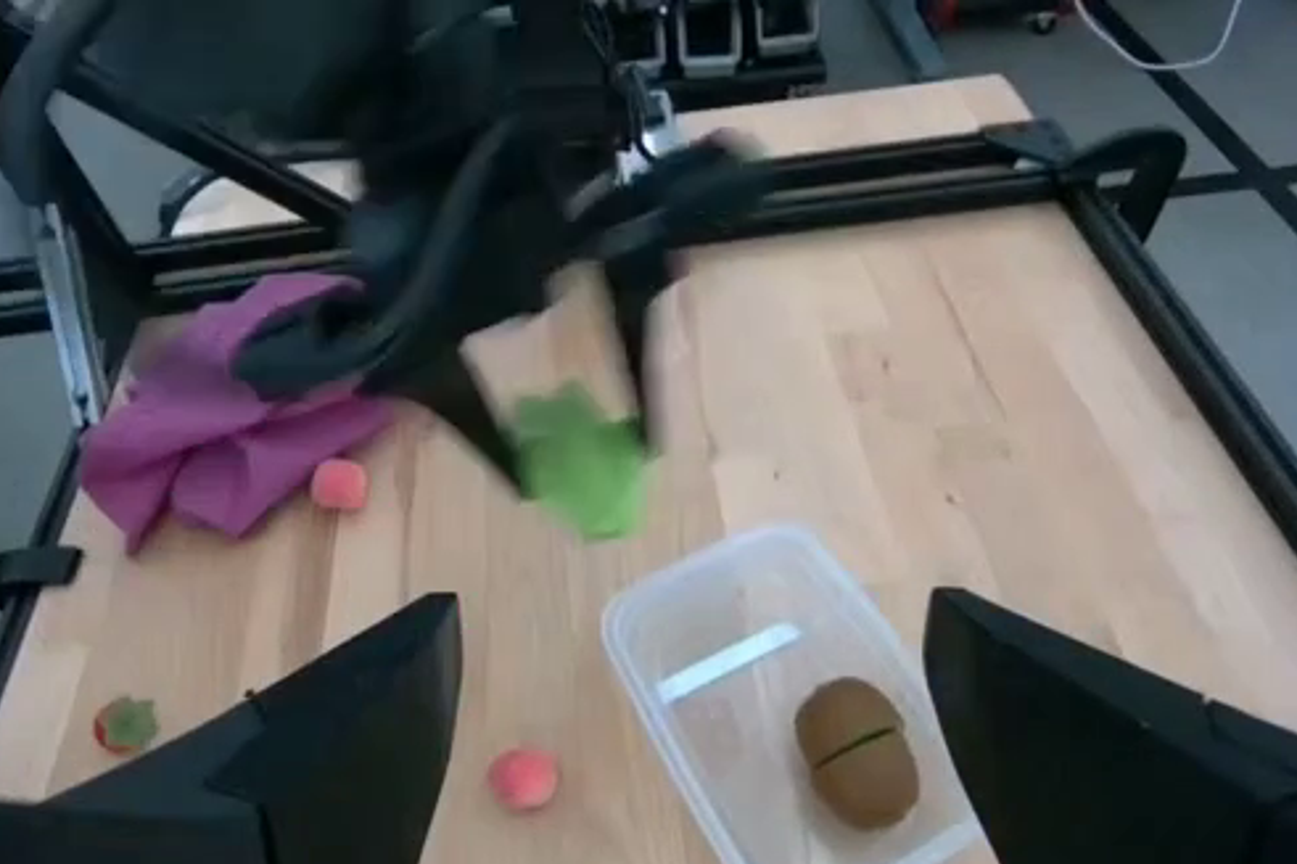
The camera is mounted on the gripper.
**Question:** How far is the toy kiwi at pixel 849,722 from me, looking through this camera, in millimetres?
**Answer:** Roughly 379 millimetres from the viewpoint.

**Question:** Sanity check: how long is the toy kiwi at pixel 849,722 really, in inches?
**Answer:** 2.5 inches.

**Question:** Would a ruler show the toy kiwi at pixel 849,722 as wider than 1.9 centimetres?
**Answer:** Yep.

